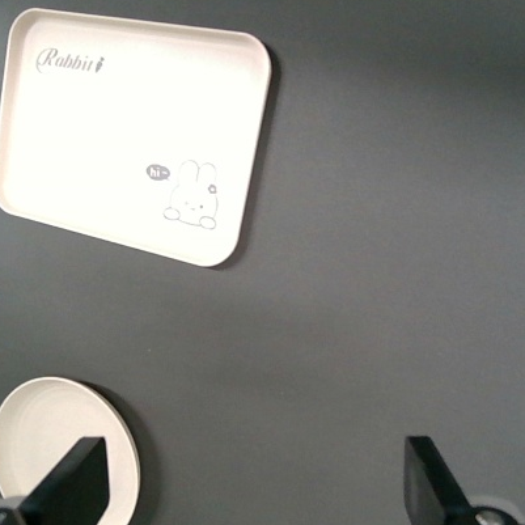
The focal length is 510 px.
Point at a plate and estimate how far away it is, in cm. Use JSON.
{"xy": [128, 123], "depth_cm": 52.1}
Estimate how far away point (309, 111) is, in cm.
46.5
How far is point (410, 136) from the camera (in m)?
0.44
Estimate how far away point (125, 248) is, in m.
0.54
